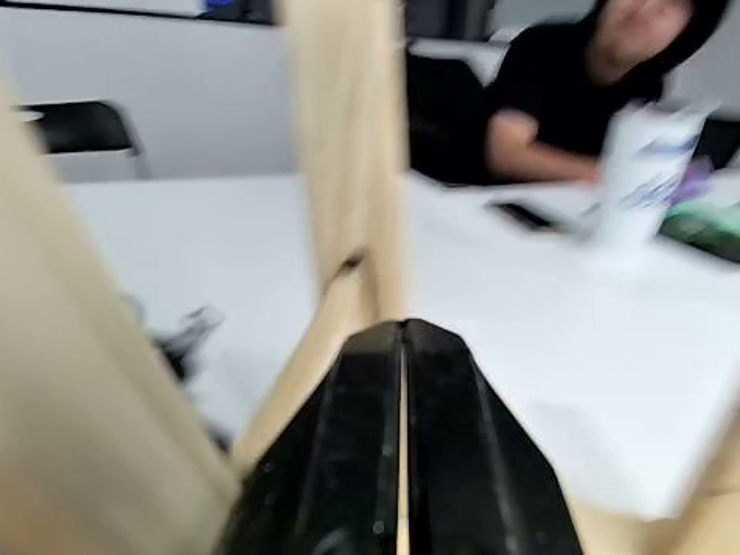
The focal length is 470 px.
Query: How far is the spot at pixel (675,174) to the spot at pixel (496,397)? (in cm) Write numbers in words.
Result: Fifty-eight centimetres
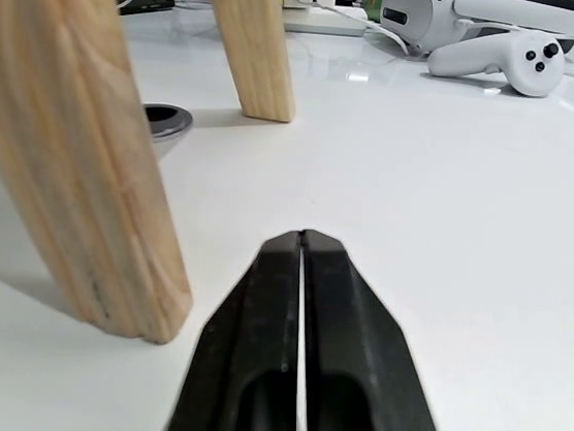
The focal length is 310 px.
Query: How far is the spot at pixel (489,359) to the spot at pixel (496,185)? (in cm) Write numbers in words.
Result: Twelve centimetres
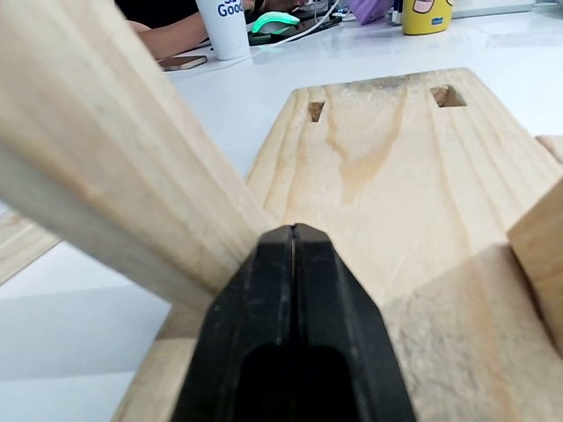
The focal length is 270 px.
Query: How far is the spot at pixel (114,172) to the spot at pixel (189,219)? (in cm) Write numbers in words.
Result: Two centimetres
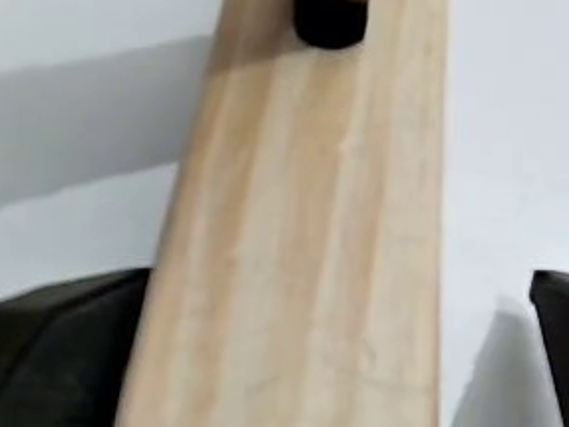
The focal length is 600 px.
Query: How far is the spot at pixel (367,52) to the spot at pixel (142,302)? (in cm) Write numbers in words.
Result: Five centimetres
